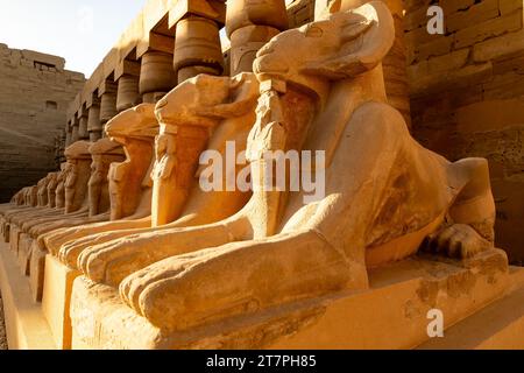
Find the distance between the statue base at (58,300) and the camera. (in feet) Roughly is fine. approximately 13 ft
